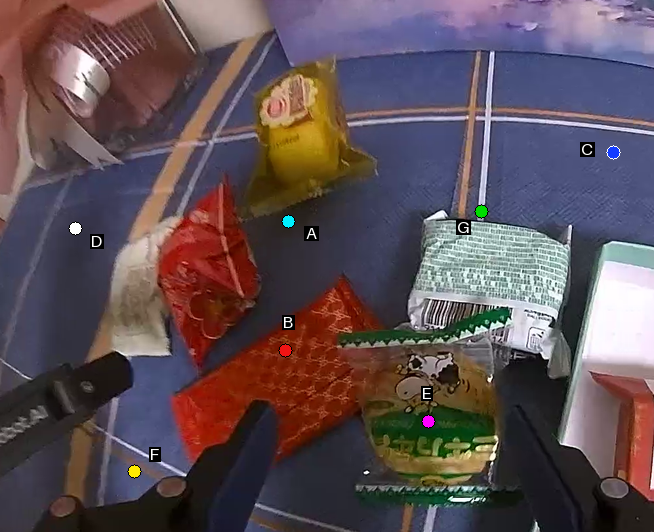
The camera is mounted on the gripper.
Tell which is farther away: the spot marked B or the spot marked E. the spot marked B
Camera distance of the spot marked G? 18.7 cm
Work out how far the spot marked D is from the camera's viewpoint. 34.5 cm
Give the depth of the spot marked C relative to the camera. 17.2 cm
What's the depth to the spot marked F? 20.1 cm
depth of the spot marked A 23.1 cm
